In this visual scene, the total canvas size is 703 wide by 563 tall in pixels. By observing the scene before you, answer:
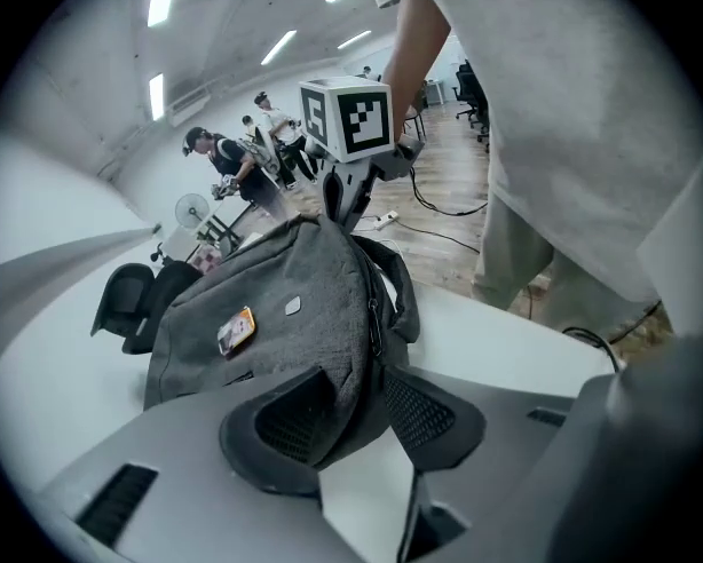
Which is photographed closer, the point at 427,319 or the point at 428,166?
the point at 427,319

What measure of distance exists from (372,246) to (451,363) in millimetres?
147

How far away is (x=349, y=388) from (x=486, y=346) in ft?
0.40

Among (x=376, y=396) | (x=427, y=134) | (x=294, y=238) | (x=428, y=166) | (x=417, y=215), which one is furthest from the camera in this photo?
(x=427, y=134)

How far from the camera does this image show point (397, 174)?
0.21 meters

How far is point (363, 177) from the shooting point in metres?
0.16

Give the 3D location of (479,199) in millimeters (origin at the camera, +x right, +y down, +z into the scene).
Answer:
(1010, -651, 1114)

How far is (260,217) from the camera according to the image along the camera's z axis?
3.06m

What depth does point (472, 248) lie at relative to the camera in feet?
3.12

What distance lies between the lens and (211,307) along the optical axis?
0.17 m

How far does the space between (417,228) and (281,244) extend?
1.22 meters

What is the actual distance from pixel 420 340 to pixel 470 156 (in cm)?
235.6

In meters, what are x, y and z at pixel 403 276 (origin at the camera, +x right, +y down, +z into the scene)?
(0.051, -0.005, 0.166)

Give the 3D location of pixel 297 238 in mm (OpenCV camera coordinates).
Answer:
(-74, -59, 226)

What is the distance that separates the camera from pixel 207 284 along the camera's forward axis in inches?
9.18

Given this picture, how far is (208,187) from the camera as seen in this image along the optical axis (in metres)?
2.96

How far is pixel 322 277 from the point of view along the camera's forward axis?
149 mm

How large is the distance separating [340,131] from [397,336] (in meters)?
0.17

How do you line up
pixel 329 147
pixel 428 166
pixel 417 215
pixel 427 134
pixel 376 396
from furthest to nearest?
pixel 427 134
pixel 428 166
pixel 417 215
pixel 329 147
pixel 376 396

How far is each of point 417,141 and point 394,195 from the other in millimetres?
1594

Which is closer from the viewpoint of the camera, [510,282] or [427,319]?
[427,319]

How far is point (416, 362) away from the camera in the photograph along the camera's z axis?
14.2 centimetres

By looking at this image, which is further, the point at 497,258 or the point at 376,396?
the point at 497,258
